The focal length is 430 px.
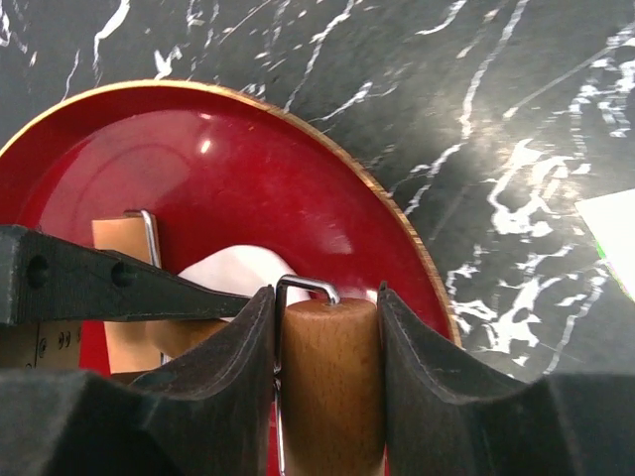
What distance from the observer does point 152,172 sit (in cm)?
23.8

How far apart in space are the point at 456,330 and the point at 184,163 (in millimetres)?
163

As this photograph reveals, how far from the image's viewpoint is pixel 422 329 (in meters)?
0.102

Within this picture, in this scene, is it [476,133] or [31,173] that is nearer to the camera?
[476,133]

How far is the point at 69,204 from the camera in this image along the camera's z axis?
25.9 cm

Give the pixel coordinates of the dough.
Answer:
(237, 269)

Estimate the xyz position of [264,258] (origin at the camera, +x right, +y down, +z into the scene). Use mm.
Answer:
(-27, 11, 225)

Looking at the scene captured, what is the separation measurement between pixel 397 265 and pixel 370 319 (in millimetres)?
92

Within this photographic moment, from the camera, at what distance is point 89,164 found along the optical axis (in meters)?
0.250

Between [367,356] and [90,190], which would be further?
[90,190]

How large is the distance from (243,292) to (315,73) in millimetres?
116

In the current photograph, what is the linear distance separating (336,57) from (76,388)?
19.6cm

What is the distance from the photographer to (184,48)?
0.224 m

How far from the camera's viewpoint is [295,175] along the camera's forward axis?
212 millimetres

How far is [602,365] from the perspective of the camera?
0.190m

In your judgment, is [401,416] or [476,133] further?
[476,133]

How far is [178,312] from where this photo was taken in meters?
0.154

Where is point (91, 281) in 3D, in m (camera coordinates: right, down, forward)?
(-0.064, 0.012, 0.124)
